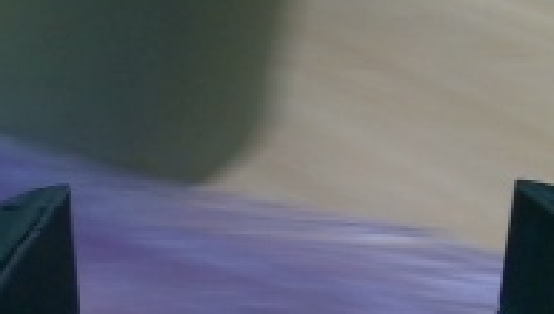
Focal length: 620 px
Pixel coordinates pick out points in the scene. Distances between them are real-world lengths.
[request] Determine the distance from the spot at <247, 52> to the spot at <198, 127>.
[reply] 0.033 meters
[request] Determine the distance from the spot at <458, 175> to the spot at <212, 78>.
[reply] 0.124 meters
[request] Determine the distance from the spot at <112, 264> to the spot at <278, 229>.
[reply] 0.065 meters
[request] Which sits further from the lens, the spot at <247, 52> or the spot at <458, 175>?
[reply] The spot at <458, 175>
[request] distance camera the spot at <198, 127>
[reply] 0.224 meters
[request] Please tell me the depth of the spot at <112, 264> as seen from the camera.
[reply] 0.226 meters
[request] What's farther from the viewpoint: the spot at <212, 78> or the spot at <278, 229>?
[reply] The spot at <278, 229>
